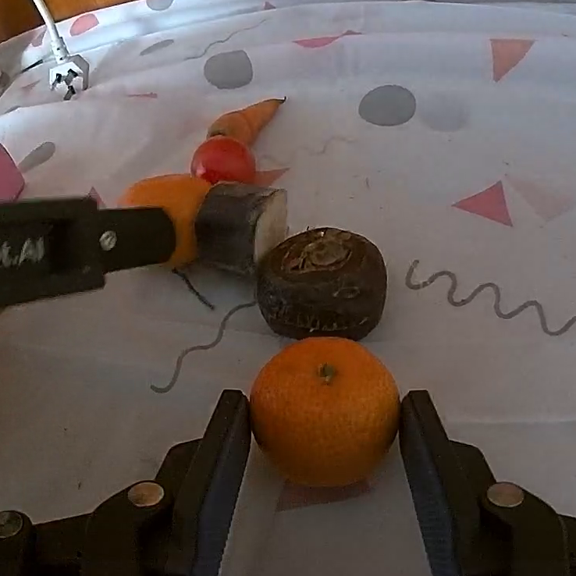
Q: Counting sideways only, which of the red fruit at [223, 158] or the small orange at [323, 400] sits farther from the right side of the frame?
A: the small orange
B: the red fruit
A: B
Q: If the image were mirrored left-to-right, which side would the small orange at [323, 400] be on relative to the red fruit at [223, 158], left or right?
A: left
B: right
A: A
